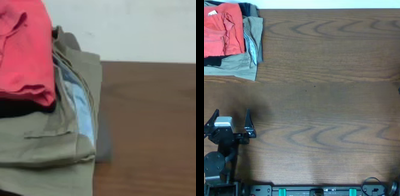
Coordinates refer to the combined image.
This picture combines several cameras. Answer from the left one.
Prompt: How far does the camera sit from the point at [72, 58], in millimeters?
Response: 486 millimeters

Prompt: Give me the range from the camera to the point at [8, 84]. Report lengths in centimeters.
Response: 34.7 centimeters

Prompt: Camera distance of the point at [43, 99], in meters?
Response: 0.361 meters

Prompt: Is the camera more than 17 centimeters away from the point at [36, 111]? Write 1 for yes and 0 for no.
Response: 1

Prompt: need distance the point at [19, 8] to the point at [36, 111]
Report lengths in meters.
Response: 0.134 meters

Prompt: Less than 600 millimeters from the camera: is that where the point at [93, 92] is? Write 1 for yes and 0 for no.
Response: 1

